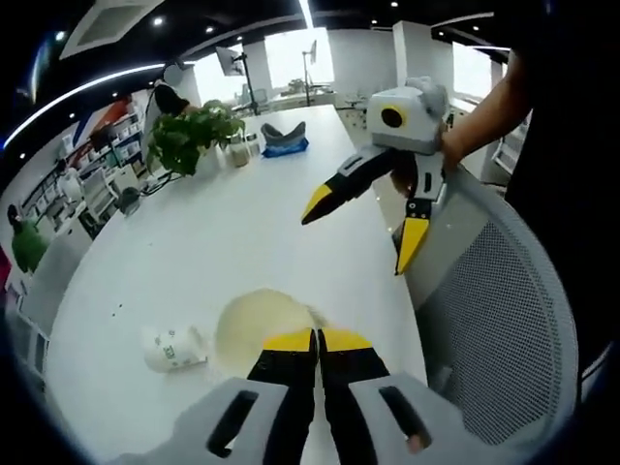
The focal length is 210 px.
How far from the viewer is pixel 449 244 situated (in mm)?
272

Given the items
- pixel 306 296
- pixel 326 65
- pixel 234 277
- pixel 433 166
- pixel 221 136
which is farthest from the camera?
pixel 326 65

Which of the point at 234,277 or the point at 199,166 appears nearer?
the point at 234,277

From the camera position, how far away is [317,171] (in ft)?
1.925

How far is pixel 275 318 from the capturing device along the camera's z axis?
4.85 inches

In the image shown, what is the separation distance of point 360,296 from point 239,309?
0.207m

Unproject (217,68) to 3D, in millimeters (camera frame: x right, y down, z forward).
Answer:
(-2470, -4150, 3503)

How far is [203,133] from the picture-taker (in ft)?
1.849

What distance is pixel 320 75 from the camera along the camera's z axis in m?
4.013

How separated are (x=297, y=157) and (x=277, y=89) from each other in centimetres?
498.0

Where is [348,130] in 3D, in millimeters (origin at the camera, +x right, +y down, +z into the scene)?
(614, -1875, 3423)

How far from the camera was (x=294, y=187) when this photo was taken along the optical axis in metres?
0.538

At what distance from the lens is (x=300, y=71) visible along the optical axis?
3.930 m

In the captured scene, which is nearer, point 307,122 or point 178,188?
point 178,188

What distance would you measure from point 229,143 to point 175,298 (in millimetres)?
577

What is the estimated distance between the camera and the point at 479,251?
0.713 feet

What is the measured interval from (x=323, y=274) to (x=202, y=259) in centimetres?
25.3

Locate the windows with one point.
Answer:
(290,69)
